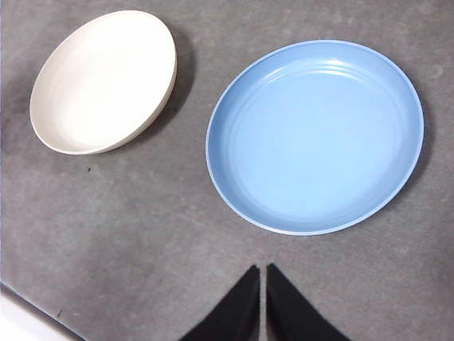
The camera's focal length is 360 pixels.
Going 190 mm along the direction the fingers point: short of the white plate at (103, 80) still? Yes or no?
yes
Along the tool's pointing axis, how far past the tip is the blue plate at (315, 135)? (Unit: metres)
about 0.244 m
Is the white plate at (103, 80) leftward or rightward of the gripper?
left
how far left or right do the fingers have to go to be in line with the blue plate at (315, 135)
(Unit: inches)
right: 2.1 in
